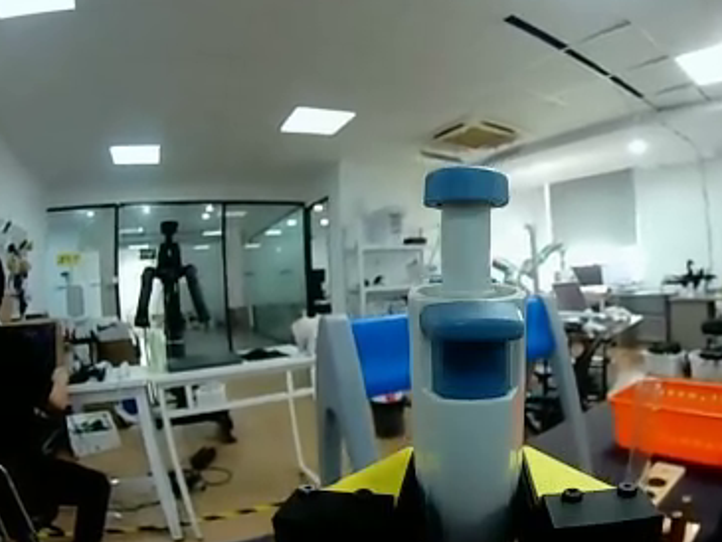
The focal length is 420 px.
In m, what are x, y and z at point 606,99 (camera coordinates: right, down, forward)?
(2.099, -1.604, 3.084)

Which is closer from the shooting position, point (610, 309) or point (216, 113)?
point (610, 309)

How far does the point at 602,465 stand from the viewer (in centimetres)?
50.1

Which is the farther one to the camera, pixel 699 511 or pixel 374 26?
pixel 374 26

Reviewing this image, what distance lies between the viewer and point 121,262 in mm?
5116

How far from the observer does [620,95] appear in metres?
2.932

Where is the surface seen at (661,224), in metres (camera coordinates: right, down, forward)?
(3.802, -0.669, 4.379)

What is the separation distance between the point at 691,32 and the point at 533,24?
109.3cm

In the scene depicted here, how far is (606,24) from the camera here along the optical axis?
1.977 m

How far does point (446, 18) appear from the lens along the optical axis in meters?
2.210

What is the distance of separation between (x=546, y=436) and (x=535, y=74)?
3006mm

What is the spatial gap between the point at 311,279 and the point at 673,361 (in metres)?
4.798

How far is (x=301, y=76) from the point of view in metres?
2.994

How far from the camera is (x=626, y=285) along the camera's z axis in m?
4.794

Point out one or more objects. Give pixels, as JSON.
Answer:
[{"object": "pipette", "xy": [465, 455]}]

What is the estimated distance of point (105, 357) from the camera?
336.9cm

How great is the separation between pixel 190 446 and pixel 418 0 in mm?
3199
